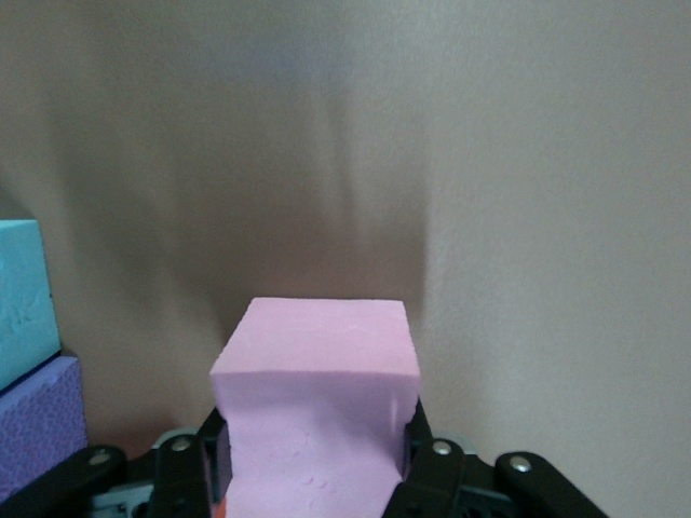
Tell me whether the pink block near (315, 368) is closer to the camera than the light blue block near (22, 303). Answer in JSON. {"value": true}
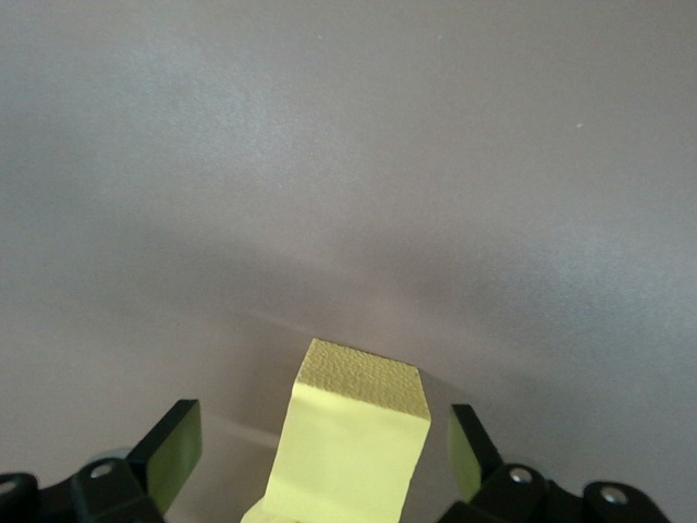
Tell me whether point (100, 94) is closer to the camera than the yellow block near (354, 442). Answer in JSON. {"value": false}
